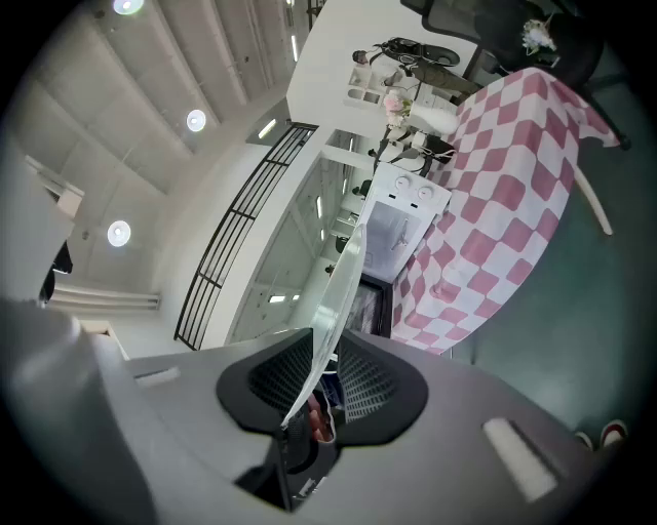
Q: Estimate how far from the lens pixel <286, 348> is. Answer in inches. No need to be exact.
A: roughly 3 inches
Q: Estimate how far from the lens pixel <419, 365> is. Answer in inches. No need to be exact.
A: roughly 2 inches
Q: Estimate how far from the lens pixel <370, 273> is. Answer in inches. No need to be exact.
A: roughly 25 inches
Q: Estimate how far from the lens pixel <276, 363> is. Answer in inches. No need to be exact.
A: roughly 3 inches
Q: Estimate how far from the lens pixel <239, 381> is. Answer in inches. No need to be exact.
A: roughly 2 inches
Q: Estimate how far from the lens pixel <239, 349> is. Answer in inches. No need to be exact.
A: roughly 3 inches
